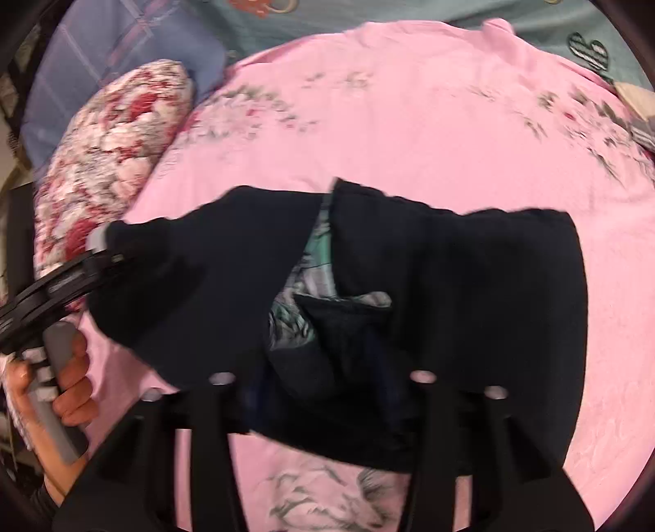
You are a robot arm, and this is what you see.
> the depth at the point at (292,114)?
Roughly 28.4 centimeters
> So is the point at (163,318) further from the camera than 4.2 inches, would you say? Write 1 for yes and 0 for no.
1
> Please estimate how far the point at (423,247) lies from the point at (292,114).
Roughly 26.9 centimeters
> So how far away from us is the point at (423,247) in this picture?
Roughly 11.4 centimeters
